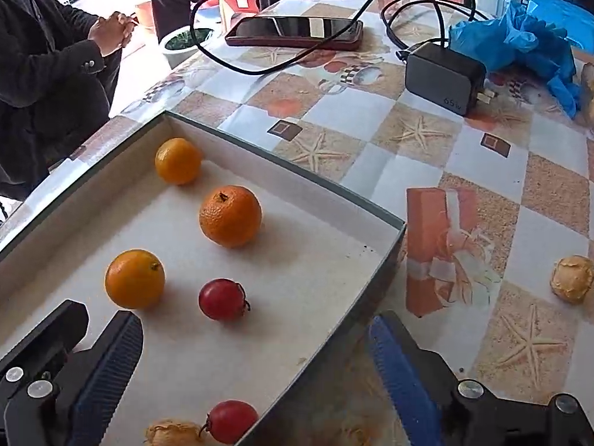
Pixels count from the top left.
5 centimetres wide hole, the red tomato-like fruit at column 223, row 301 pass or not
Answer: Yes.
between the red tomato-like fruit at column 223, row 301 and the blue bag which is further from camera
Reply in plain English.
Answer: The blue bag.
